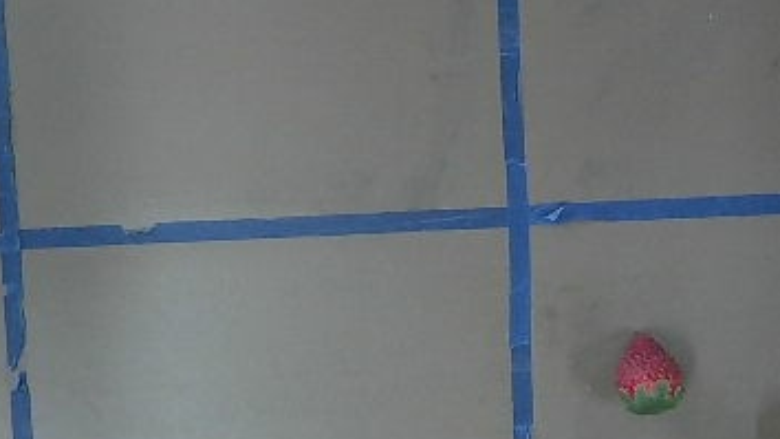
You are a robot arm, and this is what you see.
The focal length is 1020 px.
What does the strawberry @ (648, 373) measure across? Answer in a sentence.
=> The width across the strawberry @ (648, 373) works out to 2.9 centimetres.
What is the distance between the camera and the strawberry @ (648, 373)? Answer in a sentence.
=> The z-distance from the camera to the strawberry @ (648, 373) is 46.6 centimetres.
